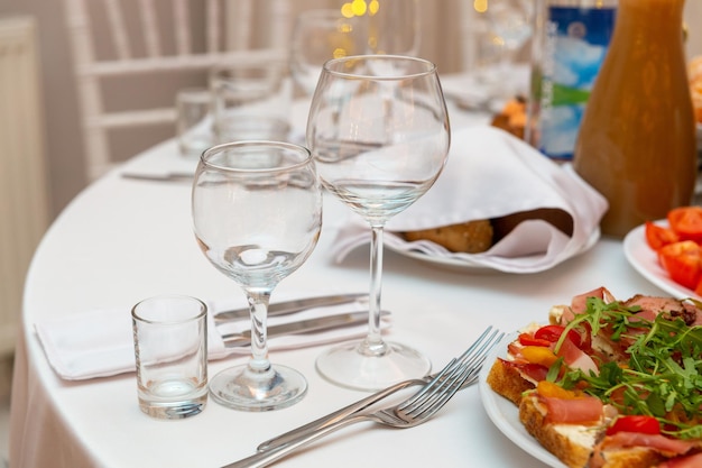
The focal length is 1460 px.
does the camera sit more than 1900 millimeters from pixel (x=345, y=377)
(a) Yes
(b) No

b

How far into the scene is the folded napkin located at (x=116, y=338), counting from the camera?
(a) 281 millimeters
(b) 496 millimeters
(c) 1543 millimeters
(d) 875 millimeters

d

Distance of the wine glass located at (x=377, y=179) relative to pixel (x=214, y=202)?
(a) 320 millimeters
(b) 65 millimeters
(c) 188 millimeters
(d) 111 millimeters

d

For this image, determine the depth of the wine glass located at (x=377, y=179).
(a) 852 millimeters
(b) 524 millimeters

a

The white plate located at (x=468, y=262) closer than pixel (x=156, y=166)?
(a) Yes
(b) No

a

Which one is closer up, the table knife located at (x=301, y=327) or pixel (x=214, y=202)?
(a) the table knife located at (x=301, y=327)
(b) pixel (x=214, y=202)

b

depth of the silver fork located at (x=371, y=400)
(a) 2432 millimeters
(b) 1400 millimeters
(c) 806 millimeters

c

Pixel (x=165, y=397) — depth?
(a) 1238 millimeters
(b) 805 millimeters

b

